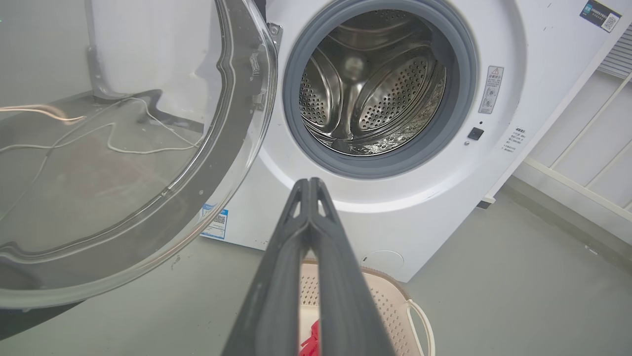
Give the depth of the spot at pixel (x=534, y=52) relative to the camera. (Unit: mm) Leave out the unit. -> 369
Which of the spot at pixel (x=452, y=263) or the spot at pixel (x=402, y=89) is the shorter distance from the camera? -> spot at pixel (x=402, y=89)
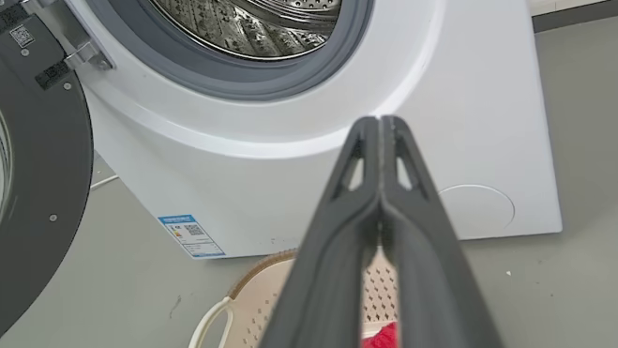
Give the depth of the spot at pixel (x=419, y=72) relative to the camera. (Unit: mm) Leave out the unit. -> 481
Which of the spot at pixel (x=7, y=12) or the spot at pixel (x=199, y=128) is the shorter distance from the camera? -> spot at pixel (x=7, y=12)
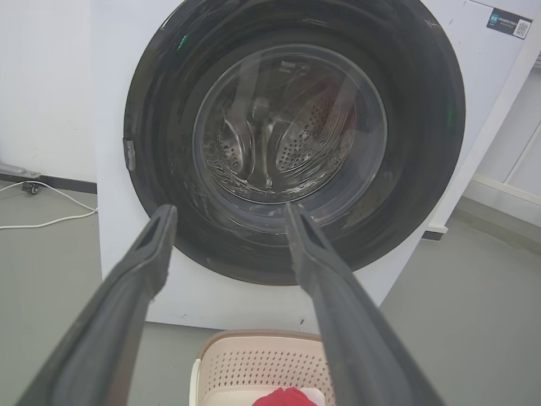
Give the depth of the spot at pixel (x=202, y=380) relative to the camera. (Unit: mm) Leave out the unit. -> 485
Which of the spot at pixel (x=529, y=340) or the spot at pixel (x=72, y=299) is the shorter distance from the camera? -> spot at pixel (x=72, y=299)
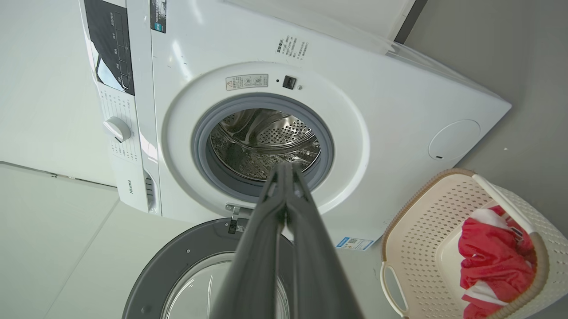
Give the depth of the spot at pixel (x=449, y=27) relative to the camera. (Unit: mm) Leave out the unit. -> 671
Which of the spot at pixel (x=129, y=200) or the spot at pixel (x=458, y=207) is the shorter distance from the camera? -> spot at pixel (x=458, y=207)
